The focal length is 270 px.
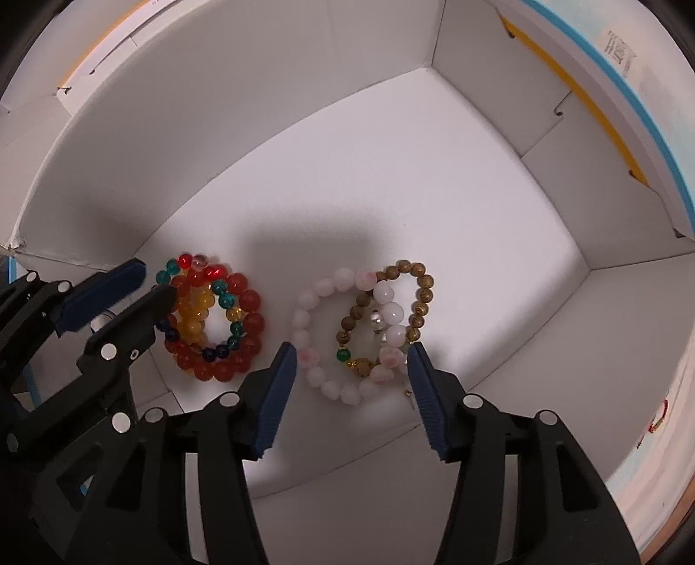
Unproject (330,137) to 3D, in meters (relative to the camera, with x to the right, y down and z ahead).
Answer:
(-0.017, -0.102, 0.167)

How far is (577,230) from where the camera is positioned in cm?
14.6

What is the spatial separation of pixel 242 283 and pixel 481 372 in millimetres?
160

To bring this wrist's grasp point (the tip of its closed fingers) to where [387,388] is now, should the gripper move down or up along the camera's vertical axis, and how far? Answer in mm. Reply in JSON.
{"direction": "down", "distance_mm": 27}

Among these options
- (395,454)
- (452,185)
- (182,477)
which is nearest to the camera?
(182,477)

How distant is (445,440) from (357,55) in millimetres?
211

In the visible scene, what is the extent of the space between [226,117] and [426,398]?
0.18m

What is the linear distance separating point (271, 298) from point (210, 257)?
5.5cm

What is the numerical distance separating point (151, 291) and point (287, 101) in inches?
5.60

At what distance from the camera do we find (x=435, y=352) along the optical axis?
15.4 centimetres

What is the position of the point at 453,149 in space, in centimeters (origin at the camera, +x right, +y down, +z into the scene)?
(7.0, -9.4, 16.4)

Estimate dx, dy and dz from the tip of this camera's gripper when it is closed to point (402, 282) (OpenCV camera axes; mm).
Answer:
(27, -37, 27)

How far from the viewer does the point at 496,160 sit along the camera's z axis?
0.16 metres

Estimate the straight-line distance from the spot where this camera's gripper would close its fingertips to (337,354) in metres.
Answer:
0.02

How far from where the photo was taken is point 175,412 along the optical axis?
0.15m

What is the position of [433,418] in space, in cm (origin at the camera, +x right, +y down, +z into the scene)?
(2.6, 4.4, 7.6)

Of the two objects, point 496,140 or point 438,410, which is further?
point 496,140

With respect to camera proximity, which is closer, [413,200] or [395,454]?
[395,454]

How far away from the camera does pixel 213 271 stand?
0.14 m

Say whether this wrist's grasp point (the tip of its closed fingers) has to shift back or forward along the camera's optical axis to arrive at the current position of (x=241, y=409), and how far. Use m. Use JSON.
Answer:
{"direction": "back", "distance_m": 0.059}

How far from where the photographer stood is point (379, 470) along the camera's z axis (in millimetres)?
126

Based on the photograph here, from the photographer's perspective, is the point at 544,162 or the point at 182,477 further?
the point at 544,162

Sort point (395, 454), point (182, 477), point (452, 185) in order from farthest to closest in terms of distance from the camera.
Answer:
point (452, 185), point (395, 454), point (182, 477)

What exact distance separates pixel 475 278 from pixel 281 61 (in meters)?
0.18

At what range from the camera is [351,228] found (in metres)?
0.16

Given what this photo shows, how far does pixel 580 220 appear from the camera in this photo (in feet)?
0.45

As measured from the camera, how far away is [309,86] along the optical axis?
142 millimetres
